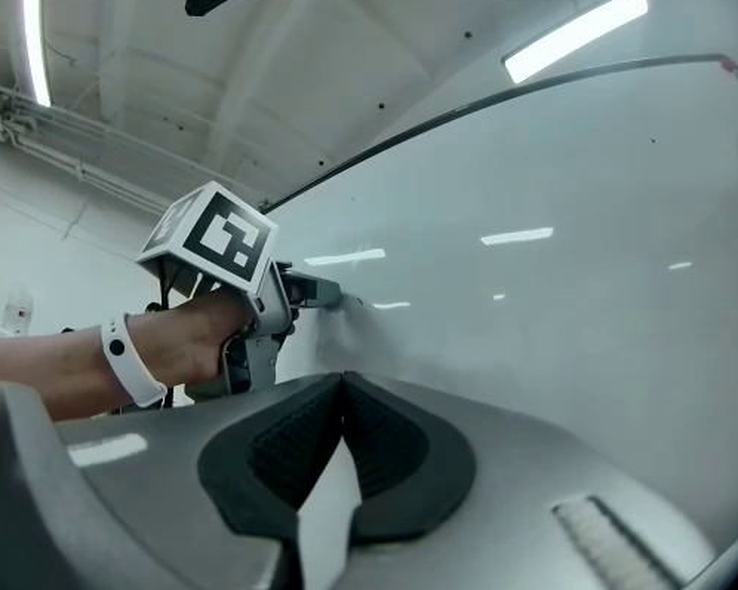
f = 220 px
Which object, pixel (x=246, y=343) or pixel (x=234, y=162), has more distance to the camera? pixel (x=234, y=162)
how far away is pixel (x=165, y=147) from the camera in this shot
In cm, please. approx. 181.6 centimetres
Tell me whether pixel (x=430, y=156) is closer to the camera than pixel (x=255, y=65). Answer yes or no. yes
